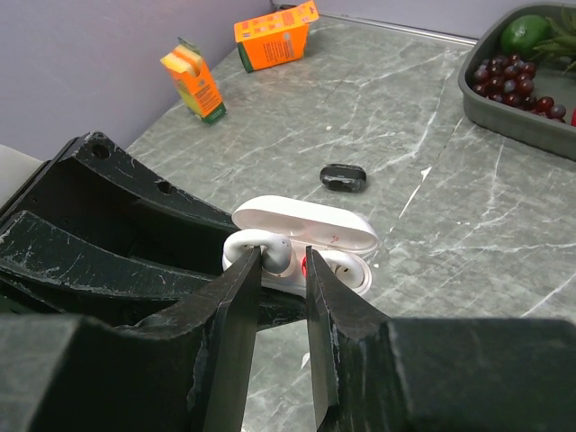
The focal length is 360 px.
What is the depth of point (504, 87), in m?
0.499
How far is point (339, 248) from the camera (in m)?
0.159
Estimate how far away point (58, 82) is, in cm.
56.7
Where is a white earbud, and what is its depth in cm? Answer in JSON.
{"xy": [276, 247], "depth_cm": 14.7}
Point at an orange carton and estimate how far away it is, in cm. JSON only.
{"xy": [271, 40], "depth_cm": 66.7}
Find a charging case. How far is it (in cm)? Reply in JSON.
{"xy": [320, 227], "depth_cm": 15.1}
